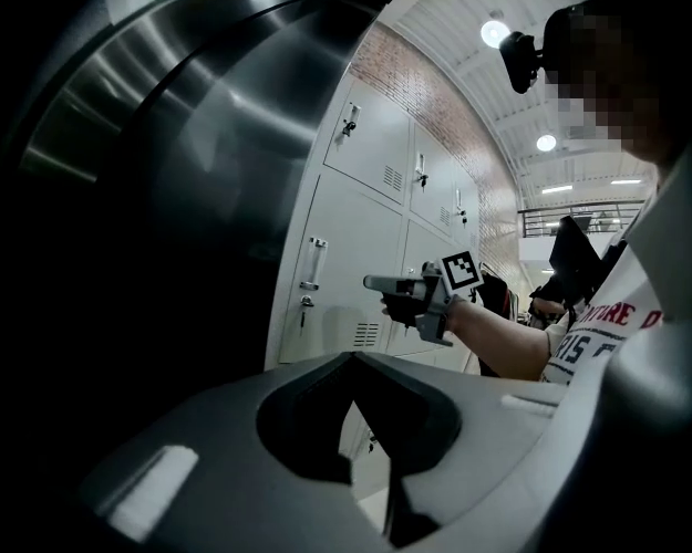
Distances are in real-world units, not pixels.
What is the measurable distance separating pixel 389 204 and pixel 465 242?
0.493m

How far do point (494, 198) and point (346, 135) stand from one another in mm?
3084

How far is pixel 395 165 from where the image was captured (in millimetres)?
448

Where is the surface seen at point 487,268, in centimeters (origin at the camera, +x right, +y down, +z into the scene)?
(135.4, -7.8, 131.0)

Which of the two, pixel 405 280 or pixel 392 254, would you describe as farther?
pixel 392 254

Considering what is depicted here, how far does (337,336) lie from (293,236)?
0.241m

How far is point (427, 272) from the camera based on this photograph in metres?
0.268

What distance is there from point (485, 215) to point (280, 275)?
262.9 cm

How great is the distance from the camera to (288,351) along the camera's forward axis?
1.046ft

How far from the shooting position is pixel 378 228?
42.0cm

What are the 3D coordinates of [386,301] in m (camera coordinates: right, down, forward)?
(0.076, 0.046, 0.302)

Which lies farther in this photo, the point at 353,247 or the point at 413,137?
the point at 413,137

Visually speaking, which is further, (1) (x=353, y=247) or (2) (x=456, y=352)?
(2) (x=456, y=352)

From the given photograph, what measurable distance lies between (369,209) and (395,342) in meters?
0.383

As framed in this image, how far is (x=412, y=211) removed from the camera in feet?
1.587

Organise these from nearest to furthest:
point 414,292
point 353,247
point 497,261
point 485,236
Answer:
point 414,292 < point 353,247 < point 485,236 < point 497,261

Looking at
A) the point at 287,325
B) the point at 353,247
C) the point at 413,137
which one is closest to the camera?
the point at 287,325

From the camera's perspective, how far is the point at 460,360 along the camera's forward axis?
703 mm

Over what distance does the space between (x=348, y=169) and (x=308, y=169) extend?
0.104m

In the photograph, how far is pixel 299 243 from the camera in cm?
32.6

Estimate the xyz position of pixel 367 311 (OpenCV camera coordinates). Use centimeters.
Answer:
(5.3, 8.8, 41.1)

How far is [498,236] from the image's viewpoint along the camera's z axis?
82.67 inches

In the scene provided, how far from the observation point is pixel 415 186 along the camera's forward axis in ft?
1.613
